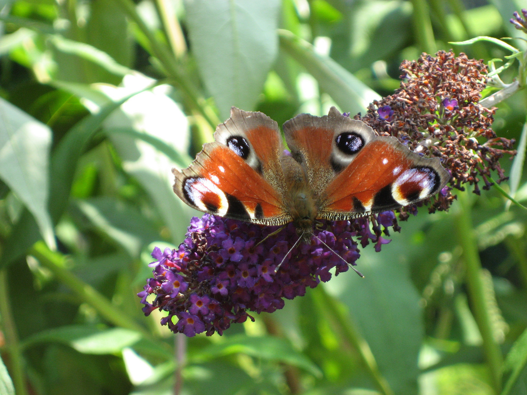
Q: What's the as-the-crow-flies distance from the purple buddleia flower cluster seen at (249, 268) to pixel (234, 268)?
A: 3 mm
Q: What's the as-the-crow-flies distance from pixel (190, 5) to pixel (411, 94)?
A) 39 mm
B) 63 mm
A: B
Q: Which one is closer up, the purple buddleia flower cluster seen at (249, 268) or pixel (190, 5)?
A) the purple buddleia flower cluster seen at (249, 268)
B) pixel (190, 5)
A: A
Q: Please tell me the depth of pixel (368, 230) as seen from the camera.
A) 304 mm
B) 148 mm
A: B
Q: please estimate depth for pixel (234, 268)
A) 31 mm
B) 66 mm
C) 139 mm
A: C
